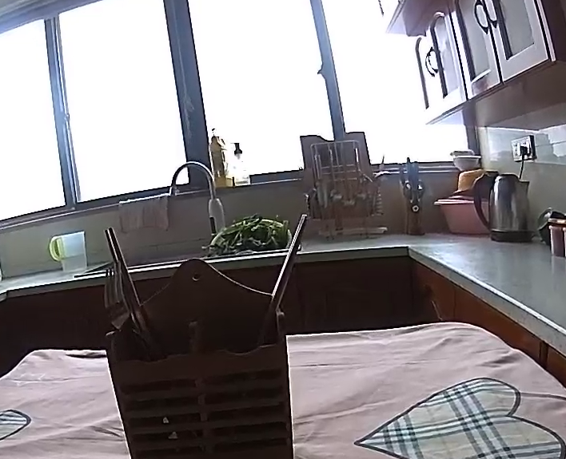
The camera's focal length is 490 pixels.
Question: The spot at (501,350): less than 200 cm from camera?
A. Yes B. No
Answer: A. Yes

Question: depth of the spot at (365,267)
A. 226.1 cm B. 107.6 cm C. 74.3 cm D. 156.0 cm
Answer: D. 156.0 cm

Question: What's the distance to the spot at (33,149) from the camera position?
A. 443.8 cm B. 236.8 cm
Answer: B. 236.8 cm

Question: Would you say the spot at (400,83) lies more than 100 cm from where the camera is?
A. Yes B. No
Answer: A. Yes

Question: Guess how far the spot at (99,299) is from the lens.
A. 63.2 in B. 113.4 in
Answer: A. 63.2 in

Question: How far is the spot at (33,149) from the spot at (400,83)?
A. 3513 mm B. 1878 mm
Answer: B. 1878 mm

